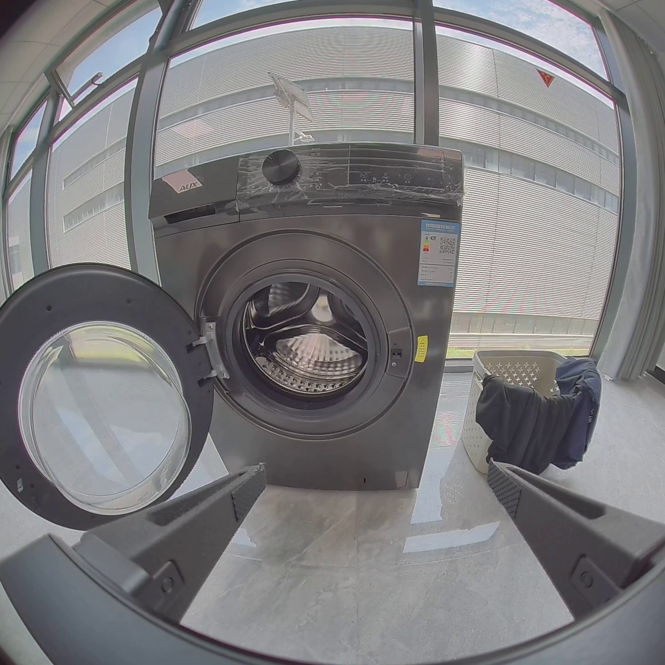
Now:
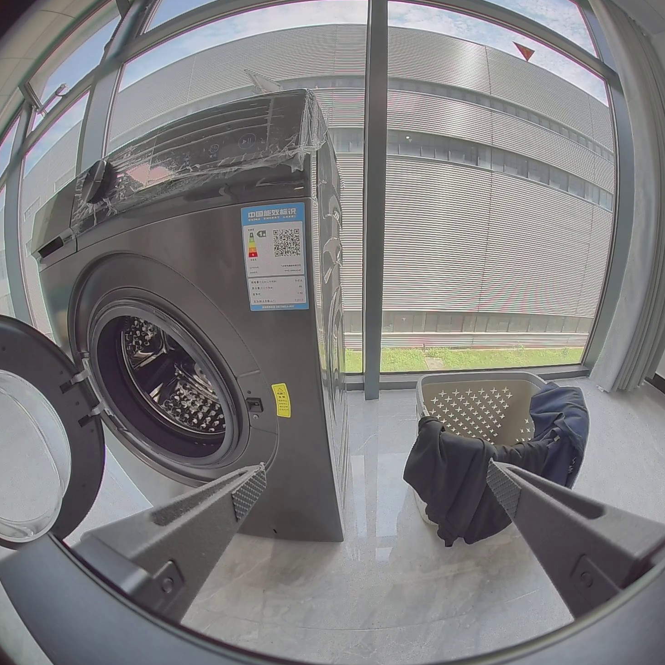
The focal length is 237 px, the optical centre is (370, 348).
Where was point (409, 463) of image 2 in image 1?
[478, 410]
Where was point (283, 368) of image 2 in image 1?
[428, 326]
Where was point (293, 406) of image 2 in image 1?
[428, 353]
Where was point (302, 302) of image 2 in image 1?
[450, 282]
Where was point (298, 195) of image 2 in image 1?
[457, 219]
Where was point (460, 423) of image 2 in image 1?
hidden
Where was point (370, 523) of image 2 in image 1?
[434, 474]
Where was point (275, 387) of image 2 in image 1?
[419, 339]
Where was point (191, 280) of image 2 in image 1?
[374, 260]
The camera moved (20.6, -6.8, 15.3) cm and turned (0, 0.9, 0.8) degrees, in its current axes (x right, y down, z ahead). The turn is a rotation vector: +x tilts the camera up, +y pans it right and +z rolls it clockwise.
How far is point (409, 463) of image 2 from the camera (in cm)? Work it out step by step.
Same point in image 1: (478, 410)
Lens distortion: too large to triangulate
Estimated depth: about 43.9 cm
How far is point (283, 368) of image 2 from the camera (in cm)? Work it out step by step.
Same point in image 1: (428, 326)
Lens distortion: small
With the camera's turn undone = (428, 326) rotated by (0, -0.9, -0.8) degrees = (424, 325)
Disparity in x = 424 - 283 = 141 px
Pixels from centre = 424 - 370 = 54 px
Depth = (focal length * move right - pixels from centre * move ahead) / disparity = (237 * 20.6 - 54 * 15.3) / 141 = (4882.2 - 826.2) / 141 = 4056 / 141 = 28.8 cm
